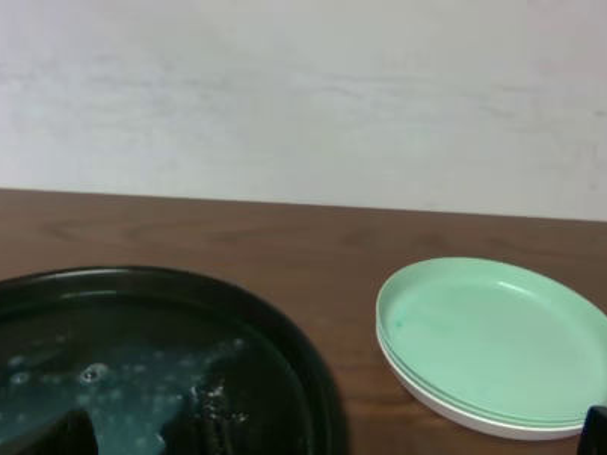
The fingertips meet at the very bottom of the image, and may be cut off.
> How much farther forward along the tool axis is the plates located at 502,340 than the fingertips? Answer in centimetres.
about 25.4 centimetres
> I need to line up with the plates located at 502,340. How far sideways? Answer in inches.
5.2 inches to the right
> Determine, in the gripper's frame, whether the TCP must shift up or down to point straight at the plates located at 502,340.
down
